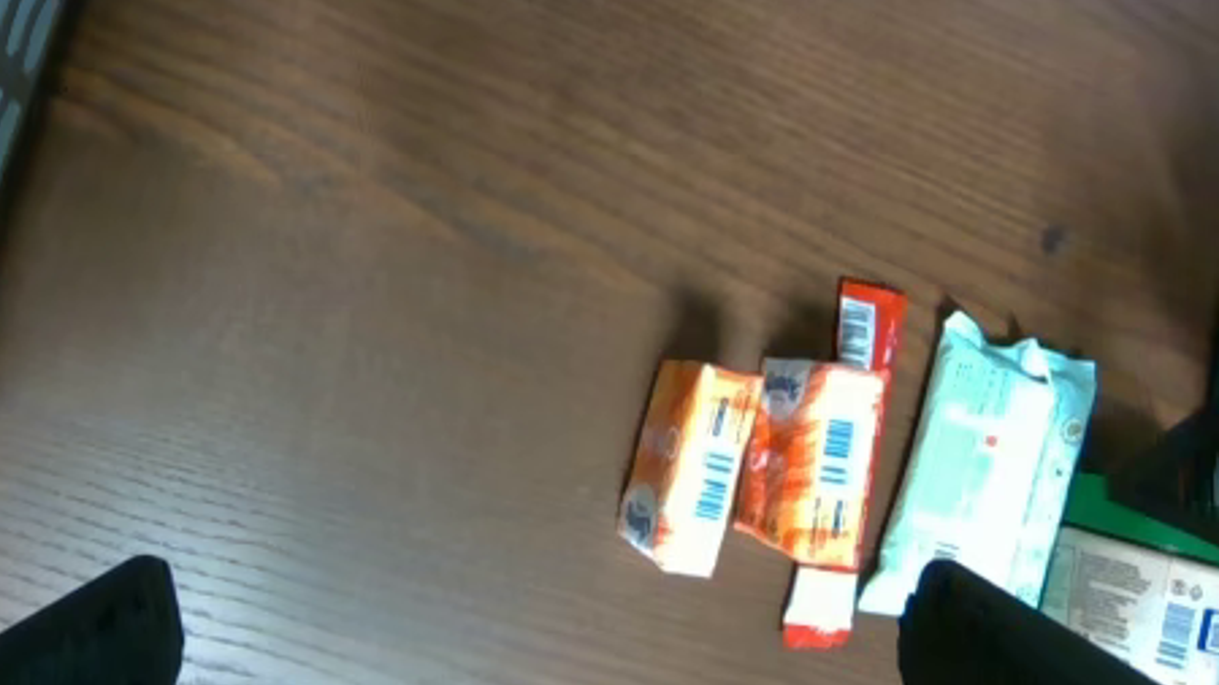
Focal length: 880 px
**Question:** Distance of the packet @ (675, 507) from the lens? [centimetres] A rough figure will do. Just the number.
**Answer:** 31

**Question:** How much length does the packet @ (675, 507) have? [centimetres] A rough figure will do. Just the number.
**Answer:** 7

